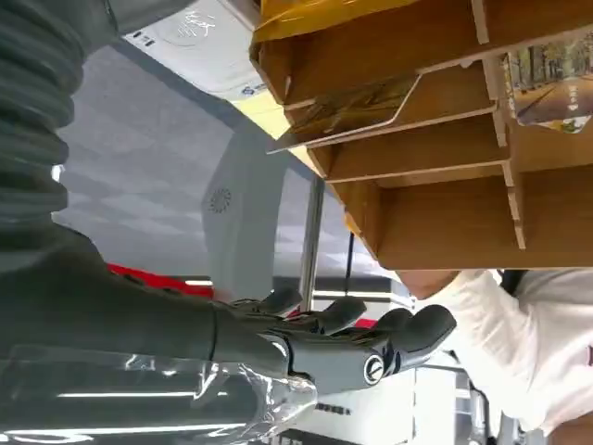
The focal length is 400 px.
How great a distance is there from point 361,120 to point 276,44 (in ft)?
0.280

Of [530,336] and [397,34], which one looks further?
[530,336]

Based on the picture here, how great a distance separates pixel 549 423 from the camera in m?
0.674

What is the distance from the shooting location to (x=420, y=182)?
0.281 metres

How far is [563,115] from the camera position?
0.664 ft

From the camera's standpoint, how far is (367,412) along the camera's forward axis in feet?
16.959

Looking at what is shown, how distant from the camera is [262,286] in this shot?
4.594ft

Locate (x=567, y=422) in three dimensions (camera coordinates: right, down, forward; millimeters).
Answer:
(485, 359, 667)

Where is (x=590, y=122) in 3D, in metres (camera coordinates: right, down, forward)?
(0.160, -0.054, 0.203)

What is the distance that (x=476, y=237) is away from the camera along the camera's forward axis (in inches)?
9.79

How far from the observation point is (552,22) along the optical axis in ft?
0.452

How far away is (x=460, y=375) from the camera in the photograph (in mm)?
5436

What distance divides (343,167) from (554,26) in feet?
0.410

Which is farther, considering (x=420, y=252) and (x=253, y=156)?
(x=253, y=156)

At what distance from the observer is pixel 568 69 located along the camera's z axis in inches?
7.30

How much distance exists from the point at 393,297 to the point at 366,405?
1545 mm

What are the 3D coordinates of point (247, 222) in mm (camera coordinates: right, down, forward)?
(-162, 2, 1381)

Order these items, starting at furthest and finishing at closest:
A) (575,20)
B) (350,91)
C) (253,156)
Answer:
1. (253,156)
2. (350,91)
3. (575,20)

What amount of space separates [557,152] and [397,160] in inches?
3.99

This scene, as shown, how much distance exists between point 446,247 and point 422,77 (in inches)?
4.53

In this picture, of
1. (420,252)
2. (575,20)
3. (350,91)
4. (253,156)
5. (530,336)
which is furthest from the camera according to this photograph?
(253,156)

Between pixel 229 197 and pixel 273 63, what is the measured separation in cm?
123.4

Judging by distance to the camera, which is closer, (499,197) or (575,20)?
(575,20)
